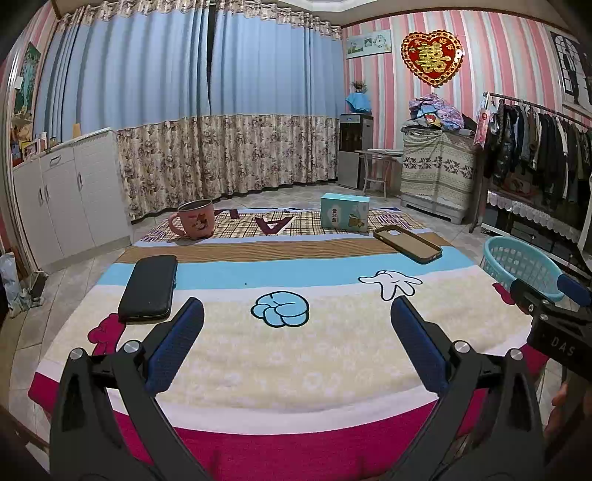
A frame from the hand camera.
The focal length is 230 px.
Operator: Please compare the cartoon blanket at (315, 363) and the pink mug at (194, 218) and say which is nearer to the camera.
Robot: the cartoon blanket
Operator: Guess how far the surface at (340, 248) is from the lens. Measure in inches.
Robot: roughly 16.9 in
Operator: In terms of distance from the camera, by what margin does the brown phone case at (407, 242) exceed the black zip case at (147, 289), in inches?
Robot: roughly 6.3 in
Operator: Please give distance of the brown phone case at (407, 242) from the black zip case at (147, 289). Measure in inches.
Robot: roughly 18.8 in
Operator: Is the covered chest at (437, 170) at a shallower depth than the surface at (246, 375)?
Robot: no
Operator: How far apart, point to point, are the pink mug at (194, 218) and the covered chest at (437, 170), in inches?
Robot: roughly 87.0 in
